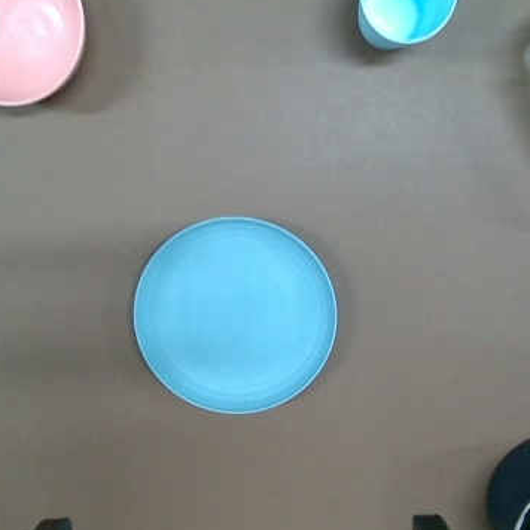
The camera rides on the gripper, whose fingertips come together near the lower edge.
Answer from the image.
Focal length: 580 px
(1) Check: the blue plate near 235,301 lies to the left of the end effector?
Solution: Yes.
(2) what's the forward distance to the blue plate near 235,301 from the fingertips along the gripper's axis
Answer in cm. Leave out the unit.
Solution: 42
